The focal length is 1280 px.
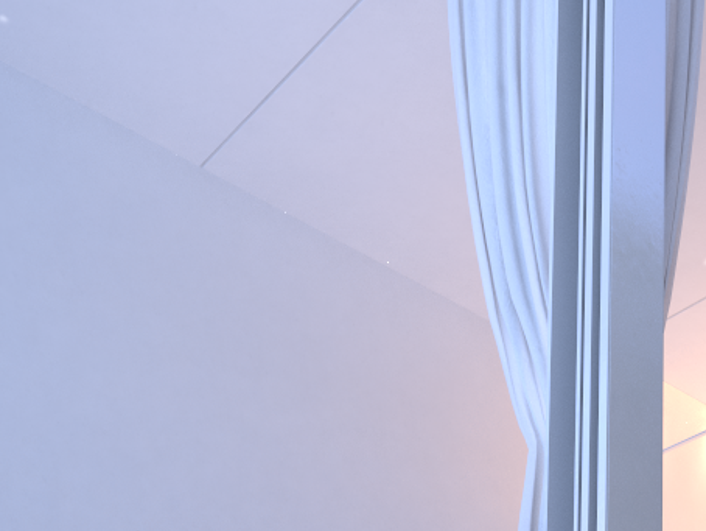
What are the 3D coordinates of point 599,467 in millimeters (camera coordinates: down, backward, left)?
(323, -2360, -436)

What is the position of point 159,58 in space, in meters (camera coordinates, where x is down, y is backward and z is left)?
(-0.53, -4.33, 0.55)

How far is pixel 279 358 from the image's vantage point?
455 cm

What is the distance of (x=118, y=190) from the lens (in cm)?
444

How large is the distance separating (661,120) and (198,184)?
6.93 ft

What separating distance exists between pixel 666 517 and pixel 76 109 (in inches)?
101

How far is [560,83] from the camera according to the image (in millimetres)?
2945

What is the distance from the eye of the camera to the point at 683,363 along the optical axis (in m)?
5.42

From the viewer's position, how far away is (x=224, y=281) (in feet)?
14.9

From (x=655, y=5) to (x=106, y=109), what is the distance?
2045 mm

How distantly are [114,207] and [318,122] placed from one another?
2.20 ft

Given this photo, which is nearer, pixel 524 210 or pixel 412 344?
pixel 524 210

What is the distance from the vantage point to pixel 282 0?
13.6 ft

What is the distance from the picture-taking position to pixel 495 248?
10.1ft

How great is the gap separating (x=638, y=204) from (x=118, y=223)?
2.10 metres

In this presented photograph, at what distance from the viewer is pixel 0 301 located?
4.01m

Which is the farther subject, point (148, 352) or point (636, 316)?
point (148, 352)

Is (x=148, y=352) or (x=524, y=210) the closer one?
(x=524, y=210)

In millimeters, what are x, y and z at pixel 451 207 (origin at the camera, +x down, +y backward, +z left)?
(-174, -4763, -328)

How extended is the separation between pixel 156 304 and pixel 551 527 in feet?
7.13

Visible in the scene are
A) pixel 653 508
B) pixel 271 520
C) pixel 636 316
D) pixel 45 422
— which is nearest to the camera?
pixel 653 508

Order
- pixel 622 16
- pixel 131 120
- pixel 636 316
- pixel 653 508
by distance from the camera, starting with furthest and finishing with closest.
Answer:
pixel 131 120
pixel 622 16
pixel 636 316
pixel 653 508

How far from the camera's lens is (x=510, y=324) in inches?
116
